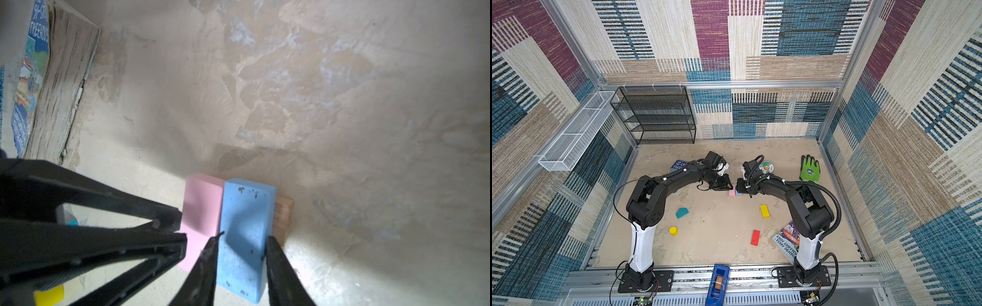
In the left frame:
- Give me the range from the camera to the light blue wooden slab @ (246, 206).
- 9.7 centimeters or so.
- Which is the more distant of point (318, 248) and point (114, 98)?
- I'd go with point (114, 98).
- Tell me the distance between the camera and point (214, 208).
- 10.7 centimeters or so.
- Less than 18 centimeters between the lens and point (437, 64)?
- Yes
